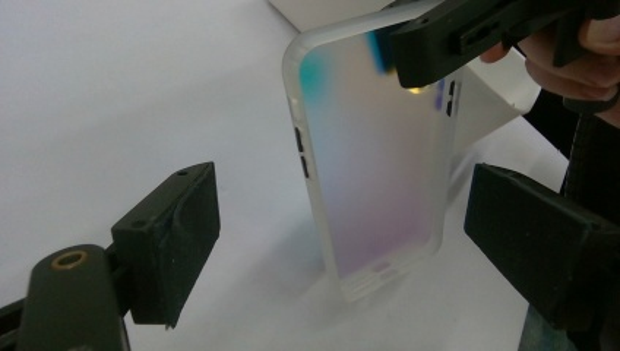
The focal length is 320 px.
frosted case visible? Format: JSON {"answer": true}
